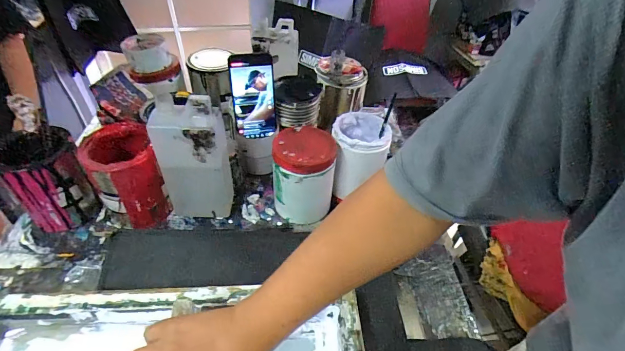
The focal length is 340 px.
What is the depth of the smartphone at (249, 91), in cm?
60.6
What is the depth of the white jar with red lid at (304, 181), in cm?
57.0
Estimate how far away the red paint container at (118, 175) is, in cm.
54.2
